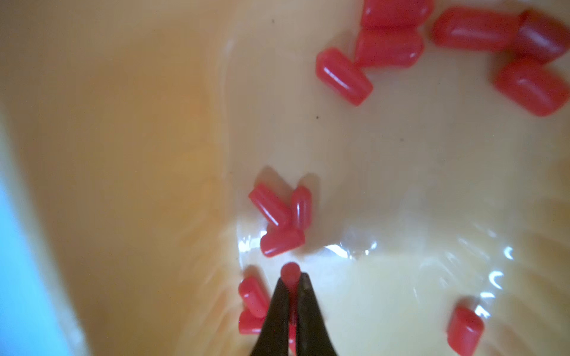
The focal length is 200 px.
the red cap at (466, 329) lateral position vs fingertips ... Right 4 inches.
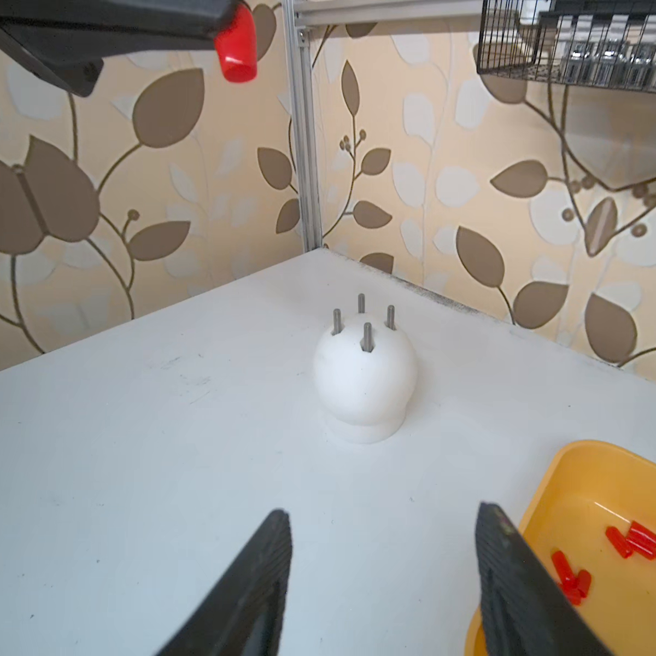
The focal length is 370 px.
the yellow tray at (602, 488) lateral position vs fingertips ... Right 8 inches.
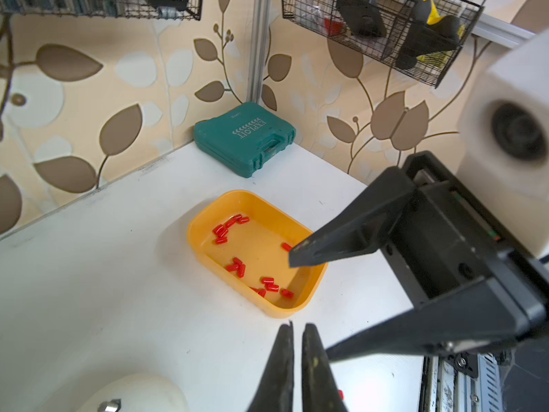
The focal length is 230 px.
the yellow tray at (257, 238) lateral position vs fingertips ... Left 3 inches.
